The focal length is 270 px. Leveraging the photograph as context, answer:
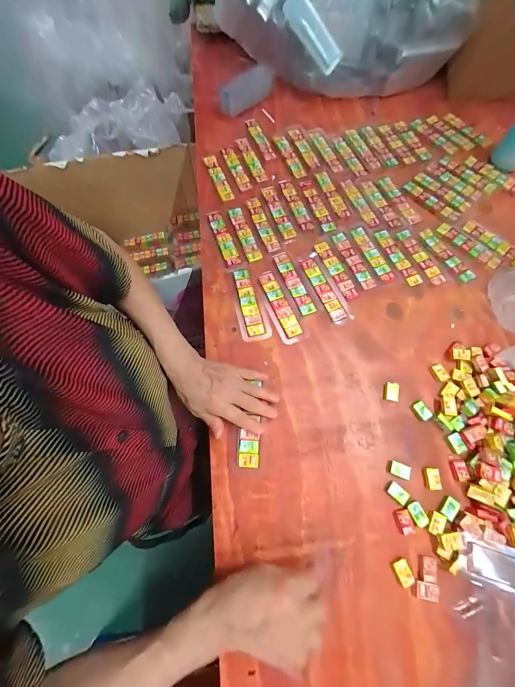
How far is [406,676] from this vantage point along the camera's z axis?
29.2 centimetres

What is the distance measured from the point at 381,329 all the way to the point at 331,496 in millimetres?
257

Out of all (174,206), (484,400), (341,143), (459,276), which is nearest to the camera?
(484,400)

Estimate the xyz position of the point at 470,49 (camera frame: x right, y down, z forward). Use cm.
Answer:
(47.6, -65.7, 59.2)

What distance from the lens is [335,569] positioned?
322 mm

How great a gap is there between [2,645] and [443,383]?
1.793ft

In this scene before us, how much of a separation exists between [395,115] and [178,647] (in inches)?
40.08

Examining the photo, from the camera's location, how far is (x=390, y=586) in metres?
0.318

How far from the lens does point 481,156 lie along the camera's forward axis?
56.5 cm

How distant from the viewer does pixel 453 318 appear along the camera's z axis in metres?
0.433

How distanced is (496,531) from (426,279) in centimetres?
36.1

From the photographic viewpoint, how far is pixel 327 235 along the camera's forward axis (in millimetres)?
481

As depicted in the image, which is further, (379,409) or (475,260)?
(475,260)

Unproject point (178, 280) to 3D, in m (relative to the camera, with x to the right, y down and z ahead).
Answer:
(-0.179, -0.143, 0.609)

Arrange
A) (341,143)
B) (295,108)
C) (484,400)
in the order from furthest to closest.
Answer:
(295,108), (341,143), (484,400)

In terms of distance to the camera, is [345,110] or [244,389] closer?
[244,389]

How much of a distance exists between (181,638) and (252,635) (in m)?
0.068

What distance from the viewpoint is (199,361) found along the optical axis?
37.1 cm

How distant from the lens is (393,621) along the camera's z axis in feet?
1.009

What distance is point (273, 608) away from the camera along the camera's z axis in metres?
0.263

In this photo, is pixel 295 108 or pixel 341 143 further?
pixel 295 108

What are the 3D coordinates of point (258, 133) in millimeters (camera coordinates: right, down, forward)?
(2, -443, 561)

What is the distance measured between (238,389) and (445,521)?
0.307m
